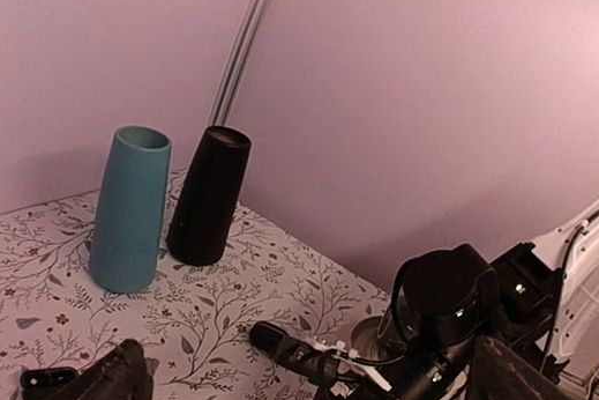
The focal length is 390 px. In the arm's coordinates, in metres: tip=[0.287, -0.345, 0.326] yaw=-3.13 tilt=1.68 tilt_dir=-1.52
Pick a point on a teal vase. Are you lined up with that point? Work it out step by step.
Teal vase: at (124, 252)
Spot straight below the gripper: below the image
Offset right in the image ≈ -0.154 m
Offset up in the image ≈ 0.318 m
Image right, in the arm's axes = (cos(yaw), sin(yaw)) = (cos(-3.13), sin(-3.13)) = (-1.000, -0.012)
Image up, in the arm's axes = (-sin(yaw), cos(yaw)) = (0.012, -1.000)
Move = offset right · image right + offset up · image up = -0.154 · (-1.000, -0.012) + 0.318 · (0.012, -1.000) = (0.158, -0.316) m
Goal = tip + move = (0.287, -0.345) + (0.158, -0.316) = (0.445, -0.661) m
Length of the move = √(0.158² + (-0.316)²) = 0.353 m
Lined up (within 0.02 m)? 0.353 ≥ 0.02, so no
